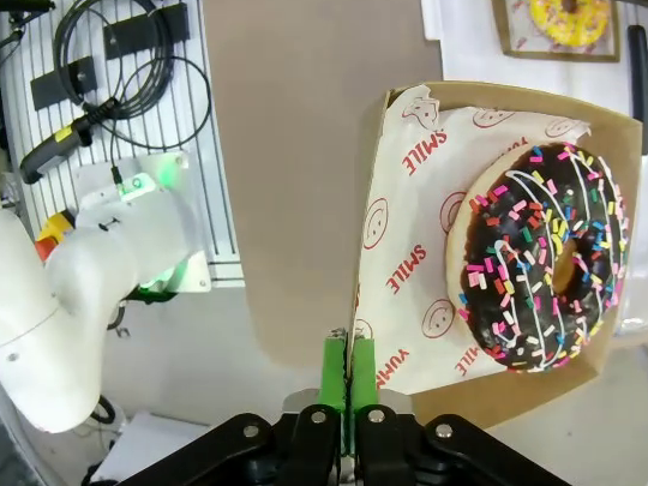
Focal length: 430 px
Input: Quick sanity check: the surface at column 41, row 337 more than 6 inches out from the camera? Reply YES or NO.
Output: YES
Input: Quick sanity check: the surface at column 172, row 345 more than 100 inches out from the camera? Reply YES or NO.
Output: NO
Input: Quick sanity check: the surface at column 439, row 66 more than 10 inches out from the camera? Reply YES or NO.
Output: YES
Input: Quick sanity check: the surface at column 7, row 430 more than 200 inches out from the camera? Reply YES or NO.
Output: NO
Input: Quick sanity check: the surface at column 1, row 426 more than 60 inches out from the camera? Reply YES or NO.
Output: YES
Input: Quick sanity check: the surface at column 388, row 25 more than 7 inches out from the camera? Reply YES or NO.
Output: YES
